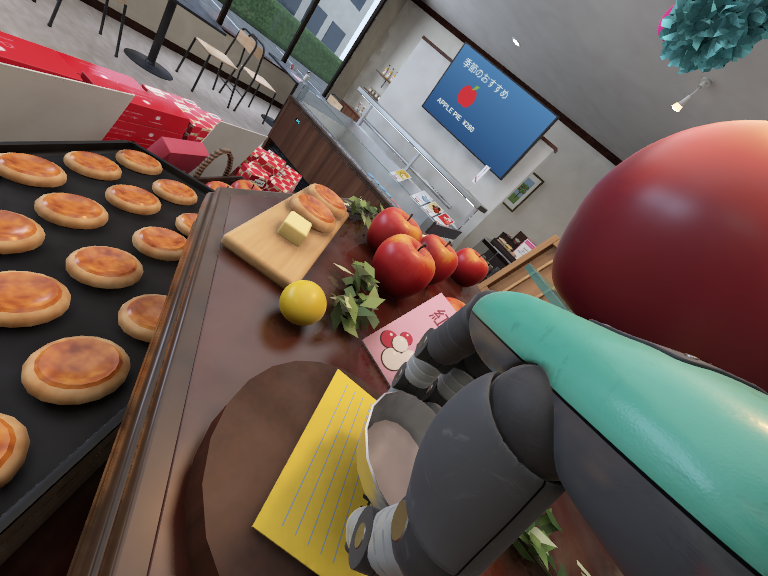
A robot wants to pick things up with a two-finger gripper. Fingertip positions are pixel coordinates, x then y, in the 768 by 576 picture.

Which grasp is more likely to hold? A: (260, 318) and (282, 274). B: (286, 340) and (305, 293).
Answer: B

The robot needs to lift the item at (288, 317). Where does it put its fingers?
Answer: [[267, 291], [322, 334]]

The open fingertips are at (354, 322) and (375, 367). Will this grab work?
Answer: No

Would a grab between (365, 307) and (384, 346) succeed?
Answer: No

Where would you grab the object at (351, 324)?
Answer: [[330, 300], [370, 342]]

